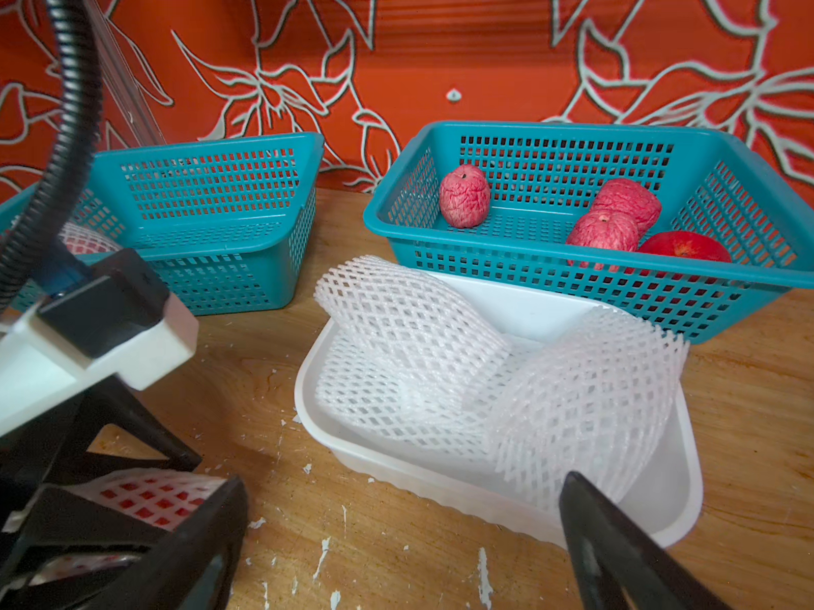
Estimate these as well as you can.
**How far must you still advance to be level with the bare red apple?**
Around 23.4 centimetres

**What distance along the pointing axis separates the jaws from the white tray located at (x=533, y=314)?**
Around 19.2 centimetres

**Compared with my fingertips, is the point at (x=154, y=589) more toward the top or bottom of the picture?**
Bottom

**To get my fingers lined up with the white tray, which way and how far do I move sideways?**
Right: 10.6 centimetres

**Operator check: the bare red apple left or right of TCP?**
Right

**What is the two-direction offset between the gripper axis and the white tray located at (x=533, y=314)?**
Right: 10.6 centimetres and down: 5.4 centimetres

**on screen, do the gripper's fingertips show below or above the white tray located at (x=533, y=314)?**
Below

